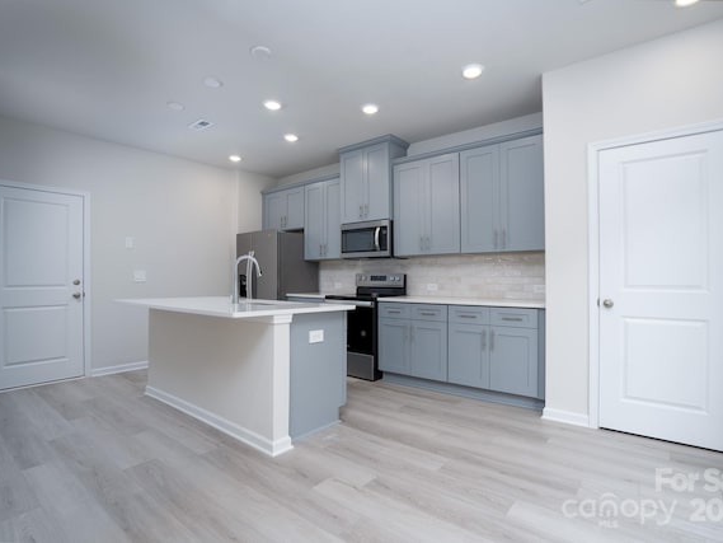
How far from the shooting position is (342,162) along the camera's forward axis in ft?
15.5

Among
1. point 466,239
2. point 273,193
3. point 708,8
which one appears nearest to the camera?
point 708,8

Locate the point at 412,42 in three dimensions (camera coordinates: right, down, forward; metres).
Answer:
(0.35, -1.55, 2.55)

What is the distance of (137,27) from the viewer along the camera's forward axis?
2.46 metres

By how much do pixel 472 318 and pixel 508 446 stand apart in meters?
1.22

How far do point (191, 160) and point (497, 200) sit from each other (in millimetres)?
4088

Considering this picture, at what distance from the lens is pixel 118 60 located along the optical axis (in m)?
2.84

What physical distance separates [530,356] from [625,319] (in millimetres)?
768

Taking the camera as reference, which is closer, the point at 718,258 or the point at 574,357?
the point at 718,258

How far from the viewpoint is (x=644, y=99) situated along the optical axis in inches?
97.3

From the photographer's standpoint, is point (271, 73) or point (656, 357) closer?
point (656, 357)

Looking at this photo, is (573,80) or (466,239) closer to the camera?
(573,80)

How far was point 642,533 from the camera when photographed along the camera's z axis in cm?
157

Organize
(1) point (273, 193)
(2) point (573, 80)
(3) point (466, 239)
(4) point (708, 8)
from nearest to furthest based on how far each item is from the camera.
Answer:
(4) point (708, 8), (2) point (573, 80), (3) point (466, 239), (1) point (273, 193)

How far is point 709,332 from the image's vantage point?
2.26 m

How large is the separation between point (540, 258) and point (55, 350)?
5.10 meters

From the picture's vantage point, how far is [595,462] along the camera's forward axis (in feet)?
7.14

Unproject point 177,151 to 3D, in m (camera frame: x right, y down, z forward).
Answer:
(-2.33, -1.52, 4.92)

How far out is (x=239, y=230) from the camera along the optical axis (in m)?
5.72

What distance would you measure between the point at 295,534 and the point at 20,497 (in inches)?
57.7

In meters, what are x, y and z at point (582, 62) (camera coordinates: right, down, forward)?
(1.63, -1.54, 2.70)

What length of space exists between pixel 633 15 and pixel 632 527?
2.78m

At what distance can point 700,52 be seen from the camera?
228 cm
